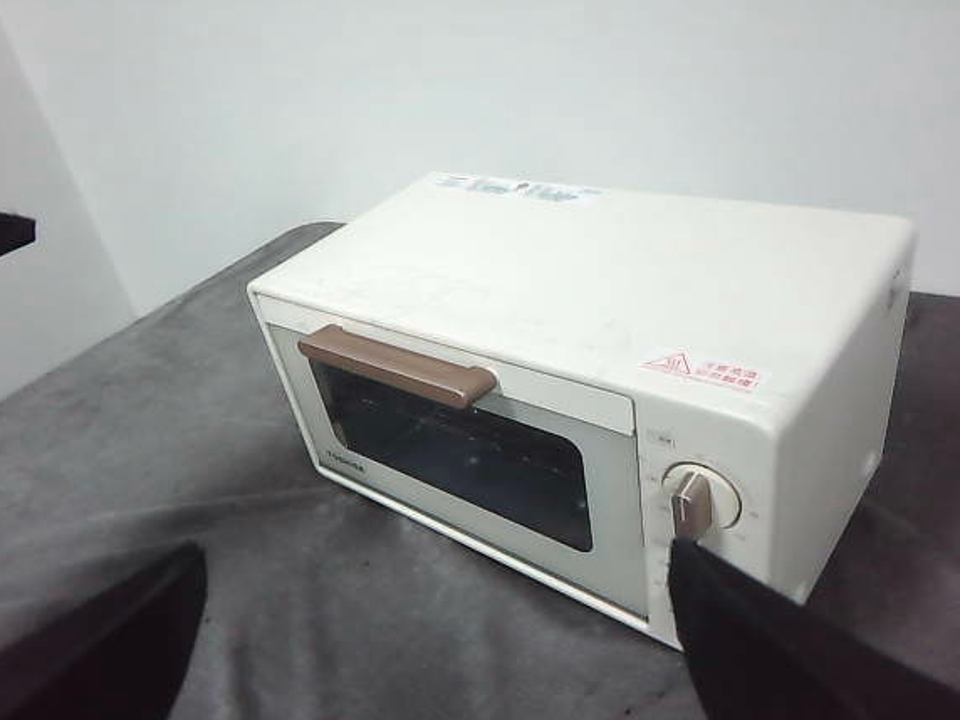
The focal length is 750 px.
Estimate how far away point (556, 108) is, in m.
0.812
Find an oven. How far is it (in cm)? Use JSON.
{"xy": [608, 304], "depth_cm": 39.9}
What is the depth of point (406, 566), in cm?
55.1
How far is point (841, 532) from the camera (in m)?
0.461
